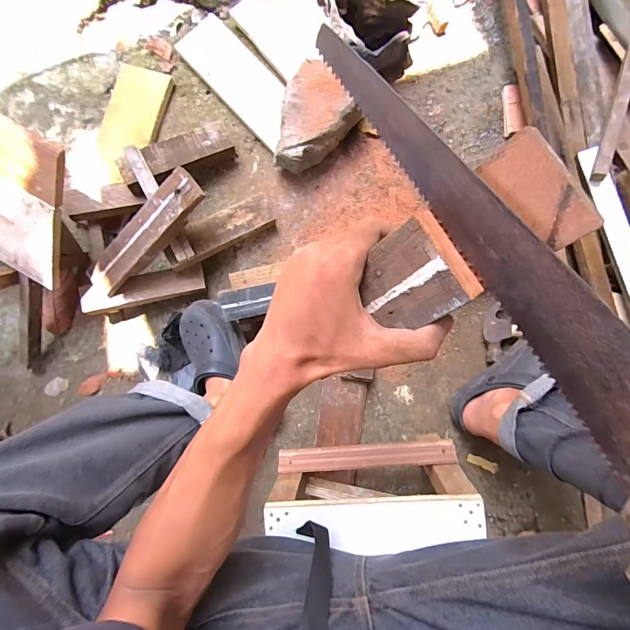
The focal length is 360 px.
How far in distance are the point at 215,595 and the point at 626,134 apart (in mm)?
986

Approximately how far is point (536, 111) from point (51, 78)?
1.020 meters

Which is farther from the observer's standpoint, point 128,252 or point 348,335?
point 128,252

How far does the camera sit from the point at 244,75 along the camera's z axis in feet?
2.476

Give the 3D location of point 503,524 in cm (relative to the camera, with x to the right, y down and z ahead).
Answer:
(35.8, 39.6, 67.9)

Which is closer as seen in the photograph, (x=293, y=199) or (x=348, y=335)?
(x=348, y=335)

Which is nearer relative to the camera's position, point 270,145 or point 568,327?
point 568,327

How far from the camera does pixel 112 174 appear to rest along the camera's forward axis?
29.65 inches

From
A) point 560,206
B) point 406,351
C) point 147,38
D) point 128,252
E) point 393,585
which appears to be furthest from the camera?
point 147,38

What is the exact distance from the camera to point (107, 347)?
748 millimetres

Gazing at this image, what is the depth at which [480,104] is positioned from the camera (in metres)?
0.736

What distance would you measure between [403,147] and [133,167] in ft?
2.019

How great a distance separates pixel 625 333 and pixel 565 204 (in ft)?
0.218

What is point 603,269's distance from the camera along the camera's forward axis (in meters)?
0.644

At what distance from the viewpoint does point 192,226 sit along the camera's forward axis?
2.228 ft

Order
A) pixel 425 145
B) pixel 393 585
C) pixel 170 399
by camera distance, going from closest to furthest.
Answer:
pixel 425 145 → pixel 393 585 → pixel 170 399

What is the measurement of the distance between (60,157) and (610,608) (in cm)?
76.0

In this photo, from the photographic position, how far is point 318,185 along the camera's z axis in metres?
0.734

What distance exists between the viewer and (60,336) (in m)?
0.736

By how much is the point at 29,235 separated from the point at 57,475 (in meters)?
0.399

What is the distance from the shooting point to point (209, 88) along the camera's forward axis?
769mm

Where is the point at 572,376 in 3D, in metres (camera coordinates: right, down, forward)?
(0.139, 0.033, 0.194)

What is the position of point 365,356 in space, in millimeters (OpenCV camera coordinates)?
(33, 27, 230)
